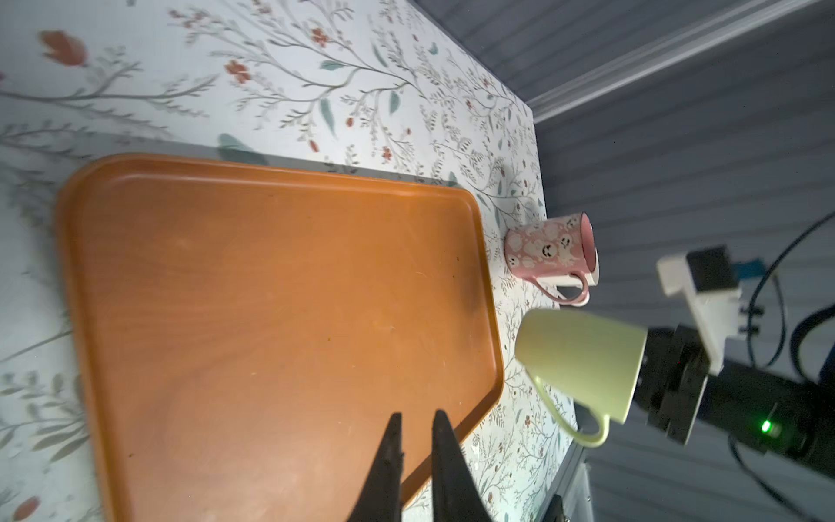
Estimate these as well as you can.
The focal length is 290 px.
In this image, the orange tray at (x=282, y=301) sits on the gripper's left.
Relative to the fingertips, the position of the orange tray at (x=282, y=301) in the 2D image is higher.
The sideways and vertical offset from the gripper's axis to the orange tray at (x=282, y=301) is 93 mm left and 27 mm down.
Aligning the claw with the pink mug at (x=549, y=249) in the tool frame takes 196 mm right and 93 mm down.
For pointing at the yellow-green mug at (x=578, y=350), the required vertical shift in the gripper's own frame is down.
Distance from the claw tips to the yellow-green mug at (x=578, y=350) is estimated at 226 mm.
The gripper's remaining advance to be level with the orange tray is 106 mm.
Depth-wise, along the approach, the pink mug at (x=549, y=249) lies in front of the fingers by 332 mm.
